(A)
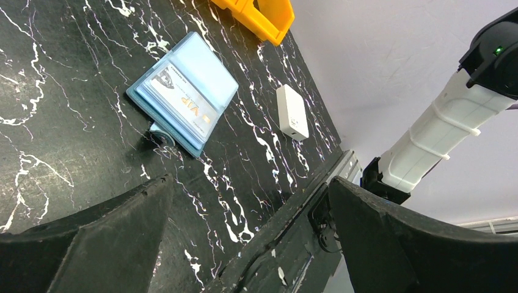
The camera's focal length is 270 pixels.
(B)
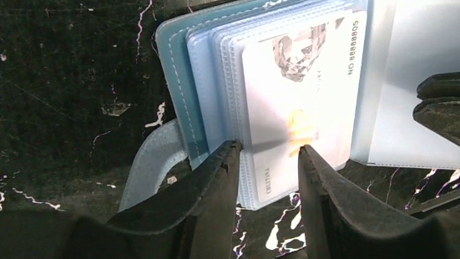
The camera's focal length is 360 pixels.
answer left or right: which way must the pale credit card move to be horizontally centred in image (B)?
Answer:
left
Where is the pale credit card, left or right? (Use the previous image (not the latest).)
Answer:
left
